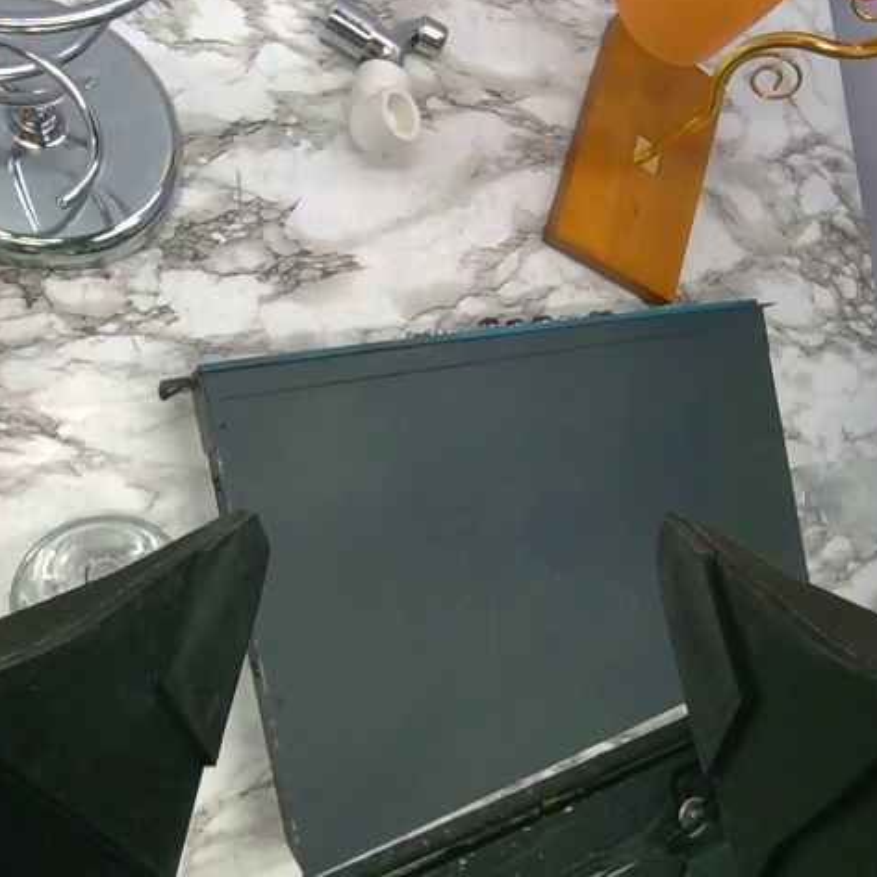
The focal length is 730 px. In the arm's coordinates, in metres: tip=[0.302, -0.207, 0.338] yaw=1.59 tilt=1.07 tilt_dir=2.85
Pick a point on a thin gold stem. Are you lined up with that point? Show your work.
Thin gold stem: pixel (772, 43)
Spot straight below the gripper: (214, 529)
Gap right in the picture ≈ 0.289 m
Gap up in the picture ≈ 0.302 m
Picture right, in the arm's axes = (cos(yaw), sin(yaw)) = (cos(1.59), sin(1.59)) = (-0.019, 1.000)
Picture up, in the arm's axes = (-sin(yaw), cos(yaw)) = (-1.000, -0.019)
Move = gap right · picture right + gap up · picture up = 0.289 · (-0.019, 1.000) + 0.302 · (-1.000, -0.019) = (-0.307, 0.283) m
New position = tip + move = (0.302, -0.207) + (-0.307, 0.283) = (-0.005, 0.076) m
Length of the move = √((-0.307)² + 0.283²) = 0.418 m
Lined up (within 0.02 m)? 0.418 ≥ 0.02, so no
